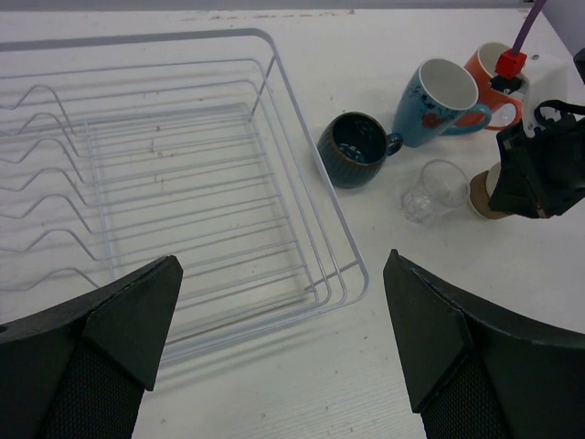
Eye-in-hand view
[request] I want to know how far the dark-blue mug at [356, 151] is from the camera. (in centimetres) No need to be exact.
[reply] Around 48 cm
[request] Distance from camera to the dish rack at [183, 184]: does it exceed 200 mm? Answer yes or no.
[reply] Yes
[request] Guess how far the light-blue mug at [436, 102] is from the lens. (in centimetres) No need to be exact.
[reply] Around 41 cm
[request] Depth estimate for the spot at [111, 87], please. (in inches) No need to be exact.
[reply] Around 18 in
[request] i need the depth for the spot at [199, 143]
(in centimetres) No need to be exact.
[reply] Around 44 cm
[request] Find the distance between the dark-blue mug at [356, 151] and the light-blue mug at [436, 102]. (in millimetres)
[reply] Around 113 mm
